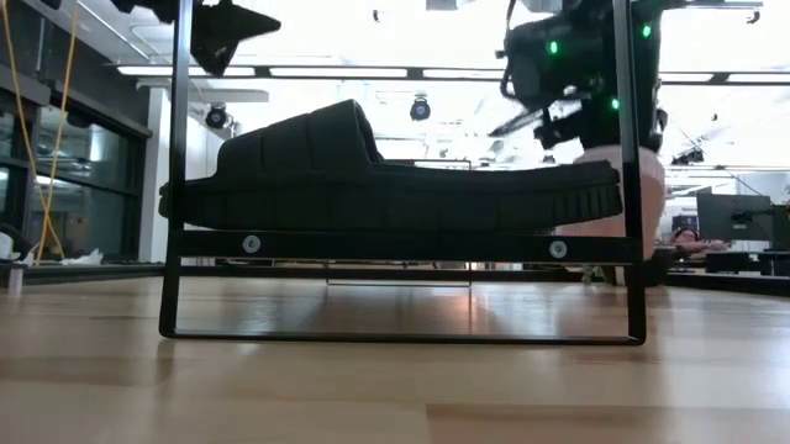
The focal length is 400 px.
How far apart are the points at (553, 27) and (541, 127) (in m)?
0.098
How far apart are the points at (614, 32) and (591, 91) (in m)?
0.056
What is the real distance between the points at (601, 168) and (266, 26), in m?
0.327
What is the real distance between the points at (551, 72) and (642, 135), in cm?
11.8
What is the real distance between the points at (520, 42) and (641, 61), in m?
0.108
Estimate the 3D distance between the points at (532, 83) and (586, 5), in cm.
7.8
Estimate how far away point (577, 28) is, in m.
0.345
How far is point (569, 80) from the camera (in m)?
0.354
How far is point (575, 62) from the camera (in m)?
0.344
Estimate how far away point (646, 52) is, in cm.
35.2
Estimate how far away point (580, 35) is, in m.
0.342
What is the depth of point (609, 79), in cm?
37.1
